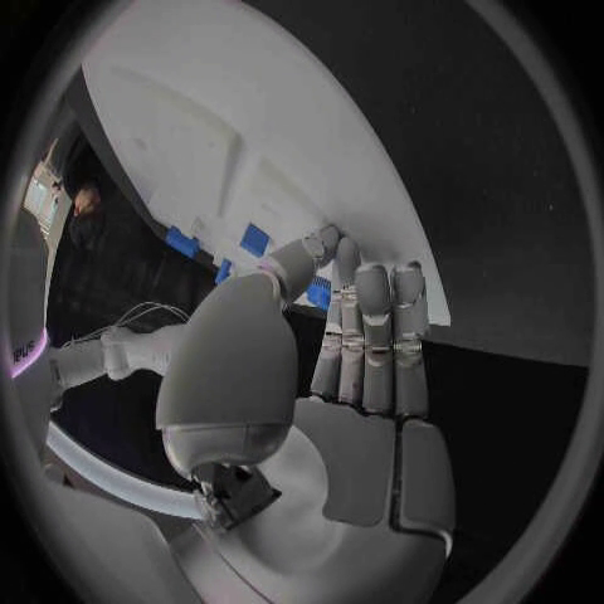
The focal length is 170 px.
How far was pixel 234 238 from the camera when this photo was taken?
19.8 centimetres

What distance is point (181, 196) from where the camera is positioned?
0.142 meters

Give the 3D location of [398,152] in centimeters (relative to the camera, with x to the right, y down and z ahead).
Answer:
(4.1, -5.2, 5.7)

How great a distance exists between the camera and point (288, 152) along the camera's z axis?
0.248ft

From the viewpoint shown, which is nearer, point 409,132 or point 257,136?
point 409,132

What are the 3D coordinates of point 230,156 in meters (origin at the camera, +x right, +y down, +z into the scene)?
(-0.043, -0.068, 0.080)

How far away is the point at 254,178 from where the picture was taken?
3.49 inches

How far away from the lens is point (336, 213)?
10.2 cm

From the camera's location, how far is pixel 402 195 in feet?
0.231

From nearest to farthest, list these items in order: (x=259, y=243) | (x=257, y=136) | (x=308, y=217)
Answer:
(x=257, y=136) < (x=308, y=217) < (x=259, y=243)

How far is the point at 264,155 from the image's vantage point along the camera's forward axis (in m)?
0.081

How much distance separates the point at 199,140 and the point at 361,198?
9.8 cm

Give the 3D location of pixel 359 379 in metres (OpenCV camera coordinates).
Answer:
(0.030, 0.035, 0.087)

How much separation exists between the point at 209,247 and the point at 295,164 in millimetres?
280

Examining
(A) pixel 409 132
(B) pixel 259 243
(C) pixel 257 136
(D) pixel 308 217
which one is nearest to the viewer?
(A) pixel 409 132

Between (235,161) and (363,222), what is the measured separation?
8.7 cm

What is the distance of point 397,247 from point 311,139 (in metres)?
0.076

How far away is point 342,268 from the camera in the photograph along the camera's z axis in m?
0.106

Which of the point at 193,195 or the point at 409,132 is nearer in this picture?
the point at 409,132

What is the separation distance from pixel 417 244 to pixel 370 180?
0.154 feet

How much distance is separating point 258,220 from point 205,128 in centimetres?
7.1

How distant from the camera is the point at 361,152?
62 mm

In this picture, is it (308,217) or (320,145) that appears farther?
(308,217)
